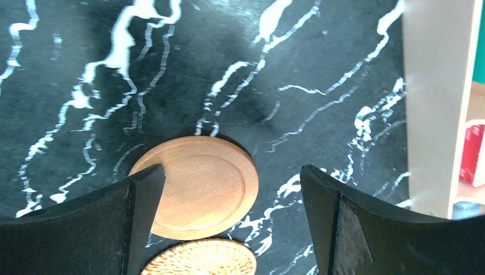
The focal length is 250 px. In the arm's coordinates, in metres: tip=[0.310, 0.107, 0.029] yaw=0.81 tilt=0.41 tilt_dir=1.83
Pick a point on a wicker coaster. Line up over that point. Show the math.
Wicker coaster: pixel (216, 256)
Where the gripper would land: (226, 158)
Offset right in the picture ~ -0.011 m
Offset up in the picture ~ -0.106 m
Picture right, in the arm's axes = (cos(yaw), sin(yaw)) = (cos(0.81), sin(0.81)) = (0.689, 0.724)
Picture up, in the arm's axes = (-sin(yaw), cos(yaw)) = (-0.724, 0.689)
Move = offset right * picture right + offset up * picture up = -0.011 * (0.689, 0.724) + (-0.106) * (-0.724, 0.689) = (0.069, -0.081) m
Goal = tip + move = (0.310, 0.107) + (0.069, -0.081) = (0.379, 0.026) m
Distance to move = sqrt(0.069**2 + (-0.081)**2) = 0.106 m
Lined up already (within 0.02 m)? 0.106 >= 0.02, so no
